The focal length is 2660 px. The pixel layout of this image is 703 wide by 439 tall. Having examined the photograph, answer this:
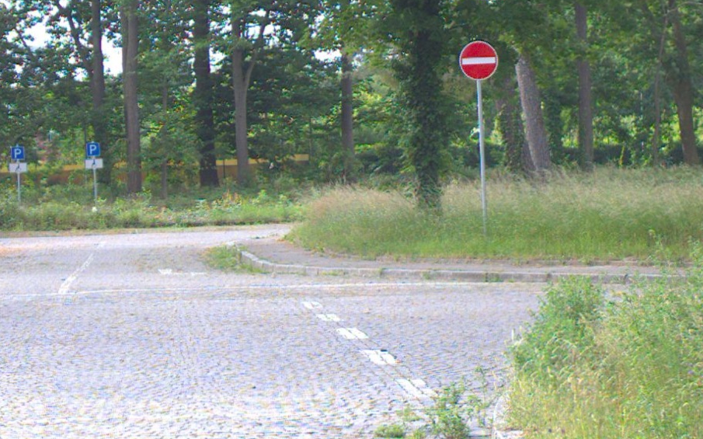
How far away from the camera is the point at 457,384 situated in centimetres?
1873

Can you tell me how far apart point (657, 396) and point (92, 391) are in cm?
676

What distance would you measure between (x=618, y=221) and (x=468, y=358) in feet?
58.7

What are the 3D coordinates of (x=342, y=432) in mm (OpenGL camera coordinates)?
(-55, -1226, -15439)

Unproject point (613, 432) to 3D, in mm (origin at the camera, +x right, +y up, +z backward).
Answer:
(1170, -946, -11997)

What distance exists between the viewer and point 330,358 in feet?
69.5

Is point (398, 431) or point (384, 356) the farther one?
point (384, 356)

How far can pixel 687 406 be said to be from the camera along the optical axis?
11969 millimetres

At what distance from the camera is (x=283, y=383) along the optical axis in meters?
18.9

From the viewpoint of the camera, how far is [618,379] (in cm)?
1330

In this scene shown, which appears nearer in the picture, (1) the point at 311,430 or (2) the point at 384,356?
(1) the point at 311,430

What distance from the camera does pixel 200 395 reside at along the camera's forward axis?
1798 cm

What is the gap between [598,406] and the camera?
13.5 metres

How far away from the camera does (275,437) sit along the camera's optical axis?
15039 mm

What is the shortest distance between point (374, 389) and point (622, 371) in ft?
16.9

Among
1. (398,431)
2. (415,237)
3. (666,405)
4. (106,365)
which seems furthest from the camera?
(415,237)

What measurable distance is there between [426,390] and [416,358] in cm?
283

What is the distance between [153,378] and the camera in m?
19.5

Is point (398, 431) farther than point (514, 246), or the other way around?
point (514, 246)

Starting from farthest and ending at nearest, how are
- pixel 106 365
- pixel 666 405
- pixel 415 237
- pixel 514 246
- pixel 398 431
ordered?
pixel 415 237 > pixel 514 246 > pixel 106 365 > pixel 398 431 > pixel 666 405

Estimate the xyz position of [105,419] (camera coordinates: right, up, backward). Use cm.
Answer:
(-152, -122, -1634)

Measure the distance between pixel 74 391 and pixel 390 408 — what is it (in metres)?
2.67

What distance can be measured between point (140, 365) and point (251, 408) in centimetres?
379
